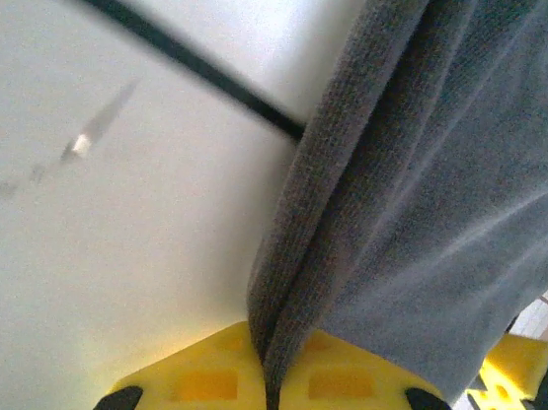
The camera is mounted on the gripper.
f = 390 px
> What's the z-distance of the spot at (267,101) from the camera? Give it in centimetres. Answer in a sentence.
Looking through the camera, the spot at (267,101) is about 6.7 cm away.
> What's the z-distance of the spot at (509,59) from the camera? Give it in centimetres. Answer in a sentence.
Looking through the camera, the spot at (509,59) is about 10.6 cm away.
> What's the z-distance of the spot at (247,131) from the camera? Give it in centimetres. Answer in a sentence.
Looking through the camera, the spot at (247,131) is about 6.7 cm away.
> What's the z-distance of the spot at (356,289) from the camera? Give it in centimetres. Answer in a sentence.
Looking through the camera, the spot at (356,289) is about 10.4 cm away.
> What's the z-distance of the spot at (88,330) from the camera? Give it in centimetres. Answer in a sentence.
Looking through the camera, the spot at (88,330) is about 6.5 cm away.
> What's the z-distance of the spot at (204,307) from the camera? Give it in centimetres. Answer in a sentence.
Looking through the camera, the spot at (204,307) is about 8.1 cm away.
> If I'm looking through this camera, how far away is the spot at (488,195)? Give it in centimetres. Answer in a sentence.
The depth of the spot at (488,195) is 12.4 cm.
